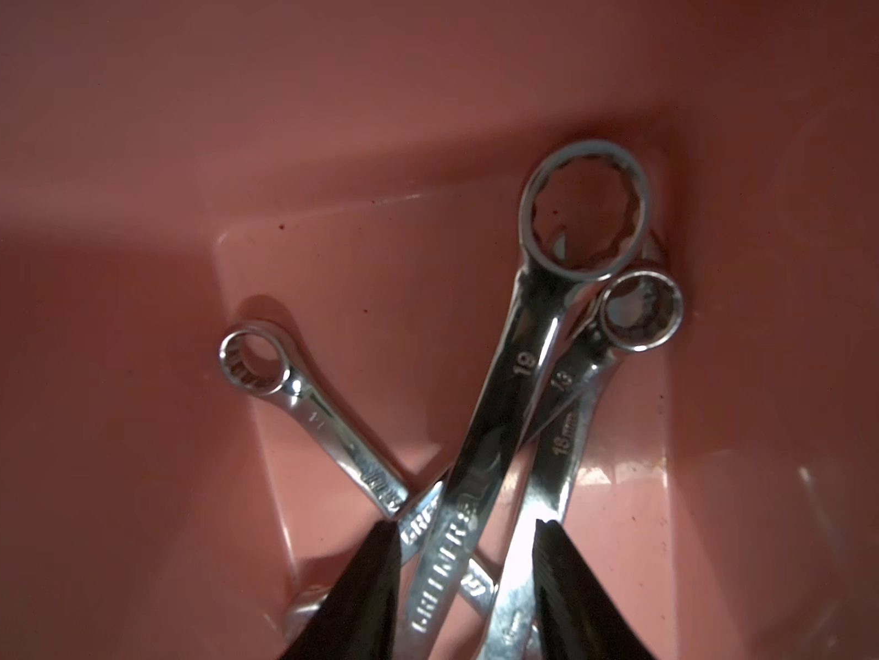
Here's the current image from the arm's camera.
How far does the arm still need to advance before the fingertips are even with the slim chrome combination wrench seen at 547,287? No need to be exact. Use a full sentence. The along-axis distance from the fingertips to the slim chrome combination wrench seen at 547,287 works out to 0.02 m.
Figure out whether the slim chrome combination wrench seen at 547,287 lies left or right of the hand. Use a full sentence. Relative to the gripper, the slim chrome combination wrench seen at 547,287 is on the right.
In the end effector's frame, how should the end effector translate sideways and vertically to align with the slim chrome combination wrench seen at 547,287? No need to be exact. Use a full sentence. In the gripper's own frame, pointing the fingers straight at the slim chrome combination wrench seen at 547,287 calls for a shift of 0.02 m right and 0.06 m up.
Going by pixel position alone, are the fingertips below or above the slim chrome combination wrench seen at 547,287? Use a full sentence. The fingertips appear below the slim chrome combination wrench seen at 547,287 in the photo.
